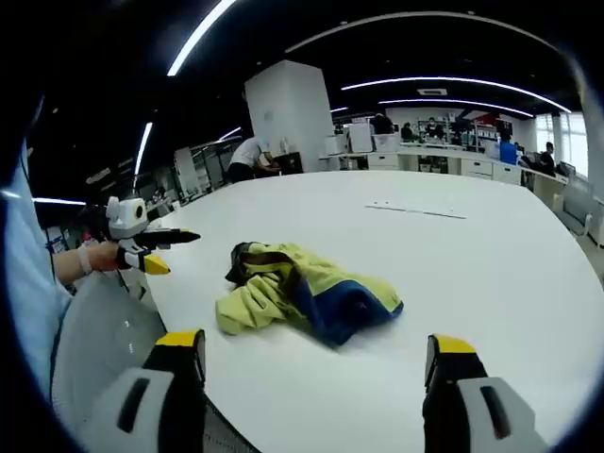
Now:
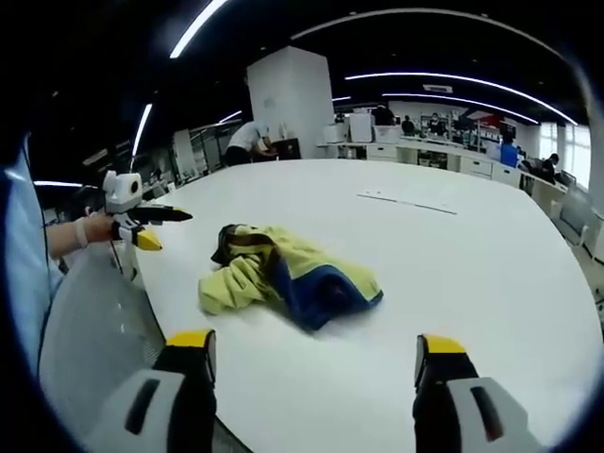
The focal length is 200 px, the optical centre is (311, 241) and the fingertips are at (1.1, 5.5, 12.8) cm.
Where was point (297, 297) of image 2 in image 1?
[321, 314]
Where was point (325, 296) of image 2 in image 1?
[349, 312]
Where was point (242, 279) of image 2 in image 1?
[261, 299]
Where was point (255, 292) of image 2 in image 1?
[275, 310]
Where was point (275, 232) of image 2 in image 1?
[288, 249]
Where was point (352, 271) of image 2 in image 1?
[374, 285]
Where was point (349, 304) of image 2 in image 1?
[371, 317]
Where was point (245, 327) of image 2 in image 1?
[267, 345]
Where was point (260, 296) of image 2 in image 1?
[280, 315]
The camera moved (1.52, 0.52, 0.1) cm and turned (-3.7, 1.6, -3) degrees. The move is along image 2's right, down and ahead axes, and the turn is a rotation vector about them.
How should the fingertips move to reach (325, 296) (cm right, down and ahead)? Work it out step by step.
Same point in image 1: (349, 312)
Lens distortion: too large to triangulate
Estimated depth ≈ 20.6 cm
Right of the camera = (x - centre x) * depth / focal length = (325 - 311) * 20.6 / 200 = 1.4 cm
Down from the camera = (y - centre y) * depth / focal length = (296 - 241) * 20.6 / 200 = 5.7 cm
From the fingertips = (right, down, depth) - fingertips = (1.4, 5.7, 20.6) - (1.1, 5.5, 12.8) = (0.3, 0.2, 7.8) cm
Would closing now pinch that exact spot? no
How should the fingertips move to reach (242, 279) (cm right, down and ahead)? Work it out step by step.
Same point in image 1: (261, 299)
Lens distortion: too large to triangulate
Estimated depth ≈ 24.7 cm
Right of the camera ≈ -9.1 cm
Down from the camera ≈ 5.0 cm
From the fingertips = (right, down, depth) - fingertips = (-9.1, 5.0, 24.7) - (1.1, 5.5, 12.8) = (-10.2, -0.5, 11.9) cm
Would closing now pinch that exact spot? no
